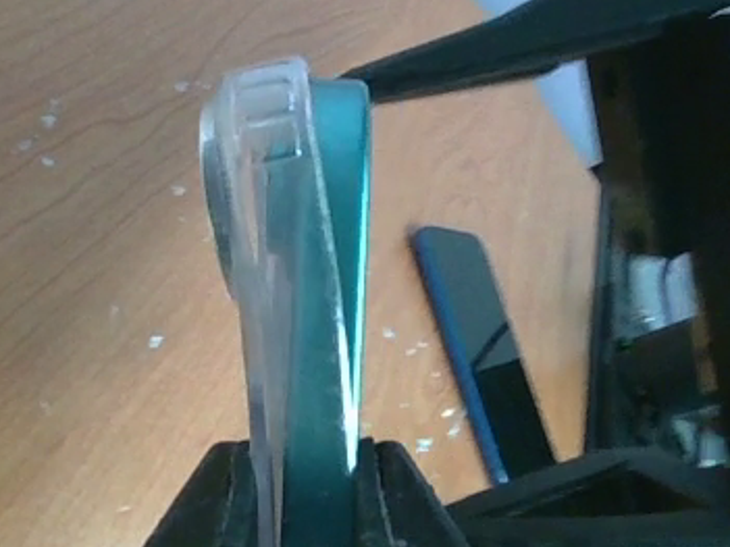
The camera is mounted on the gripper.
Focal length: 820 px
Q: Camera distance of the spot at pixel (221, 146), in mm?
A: roughly 86 millimeters
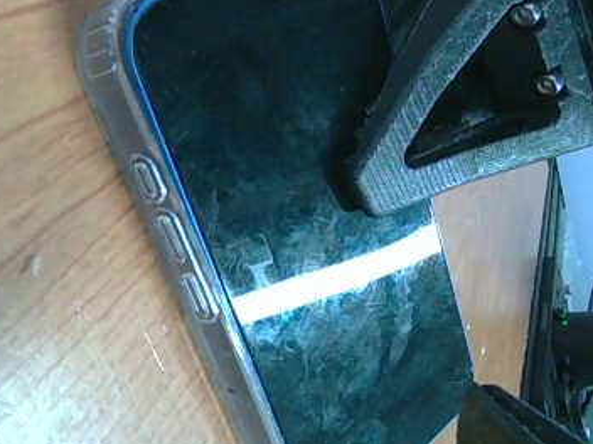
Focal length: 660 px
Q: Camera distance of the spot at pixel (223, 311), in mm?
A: roughly 143 millimeters
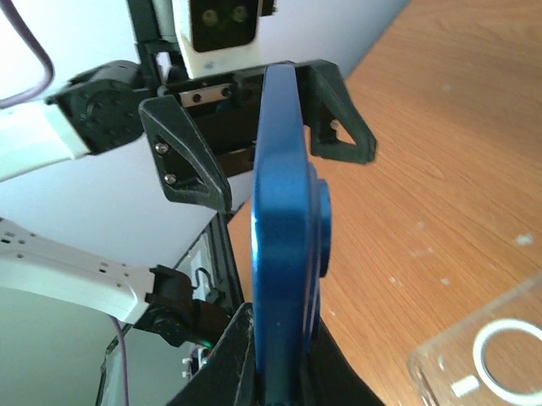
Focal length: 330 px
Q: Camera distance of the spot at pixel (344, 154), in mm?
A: roughly 213 millimeters
